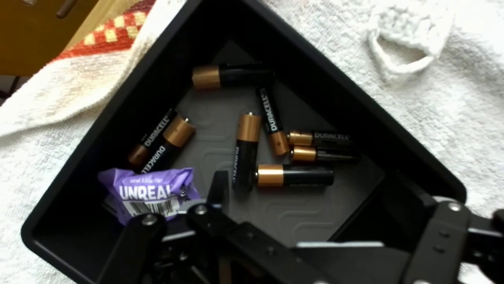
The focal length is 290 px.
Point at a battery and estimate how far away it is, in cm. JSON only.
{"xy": [249, 124], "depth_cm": 17.4}
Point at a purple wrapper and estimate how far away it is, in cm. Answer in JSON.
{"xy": [152, 192], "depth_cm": 15.6}
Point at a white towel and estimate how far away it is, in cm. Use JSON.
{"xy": [447, 105], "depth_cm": 18.7}
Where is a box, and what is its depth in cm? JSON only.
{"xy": [71, 232], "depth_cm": 16.5}
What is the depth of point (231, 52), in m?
0.18
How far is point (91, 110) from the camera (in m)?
0.19
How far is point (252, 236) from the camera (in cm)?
9.1
